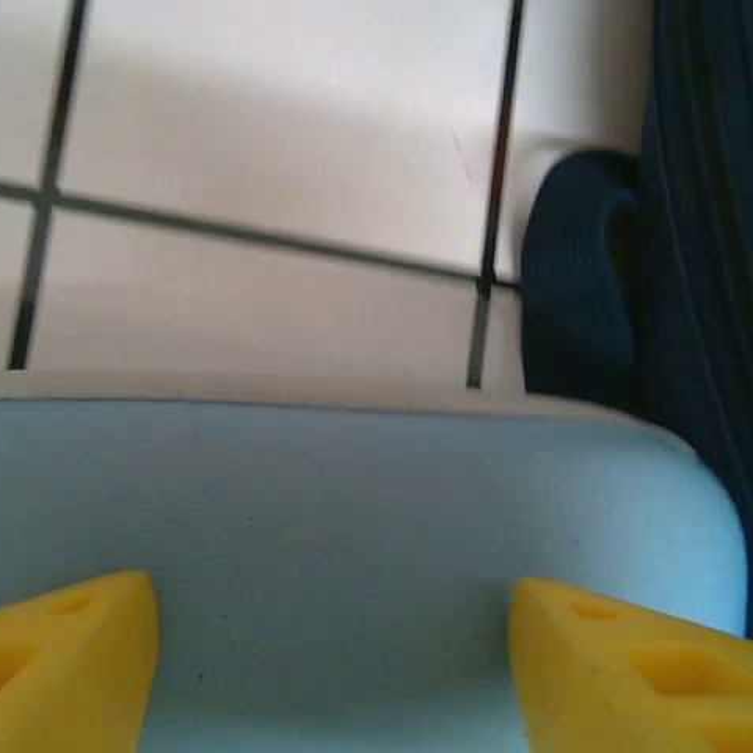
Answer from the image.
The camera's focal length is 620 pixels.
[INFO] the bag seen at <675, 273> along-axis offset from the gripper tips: 0.05 m.
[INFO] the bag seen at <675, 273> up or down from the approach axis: Up.
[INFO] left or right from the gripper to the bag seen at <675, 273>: Right.
